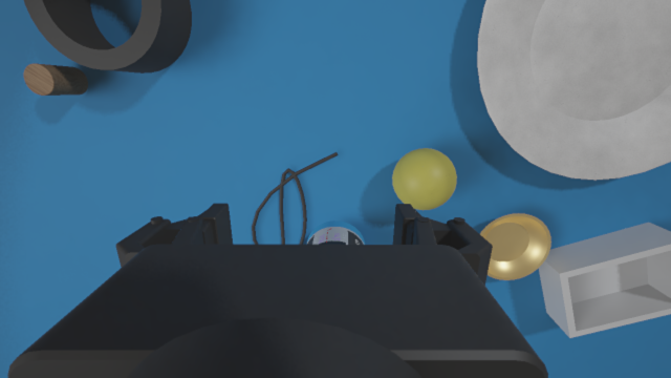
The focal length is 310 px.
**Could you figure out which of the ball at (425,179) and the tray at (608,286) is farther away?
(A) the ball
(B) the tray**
(B)

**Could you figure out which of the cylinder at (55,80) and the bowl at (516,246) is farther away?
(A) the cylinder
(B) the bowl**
(B)

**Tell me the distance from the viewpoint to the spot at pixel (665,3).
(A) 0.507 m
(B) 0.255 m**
(B)

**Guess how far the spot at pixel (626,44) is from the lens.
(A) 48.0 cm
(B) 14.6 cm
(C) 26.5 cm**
(C)

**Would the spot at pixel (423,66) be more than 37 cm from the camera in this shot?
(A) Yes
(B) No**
(B)

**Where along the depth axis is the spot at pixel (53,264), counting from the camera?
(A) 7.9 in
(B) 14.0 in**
(B)

